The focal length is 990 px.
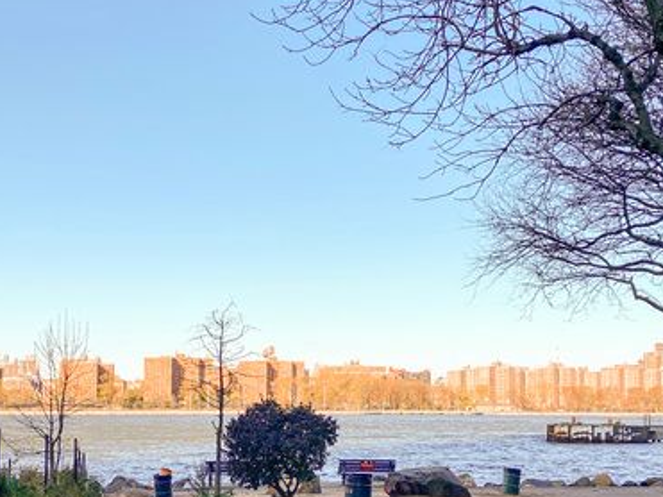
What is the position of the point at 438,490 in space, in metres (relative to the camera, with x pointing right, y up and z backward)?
(2.55, -5.78, -23.27)

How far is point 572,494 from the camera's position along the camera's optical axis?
26473mm

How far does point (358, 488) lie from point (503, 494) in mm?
9190

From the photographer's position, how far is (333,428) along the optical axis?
2262 centimetres

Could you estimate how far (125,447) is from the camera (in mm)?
65396

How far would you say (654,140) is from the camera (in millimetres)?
6452

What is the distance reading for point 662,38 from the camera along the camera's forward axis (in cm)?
599

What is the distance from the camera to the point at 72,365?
27644 mm

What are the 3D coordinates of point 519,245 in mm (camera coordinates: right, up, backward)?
(3507, 21, -18774)

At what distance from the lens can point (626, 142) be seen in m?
8.42

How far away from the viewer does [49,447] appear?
20742 mm

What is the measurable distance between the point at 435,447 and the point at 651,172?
64.5 metres

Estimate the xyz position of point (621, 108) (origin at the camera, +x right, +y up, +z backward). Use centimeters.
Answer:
(209, 100, -736)

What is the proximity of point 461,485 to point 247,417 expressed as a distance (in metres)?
5.76

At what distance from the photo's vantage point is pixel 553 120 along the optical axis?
7.58m
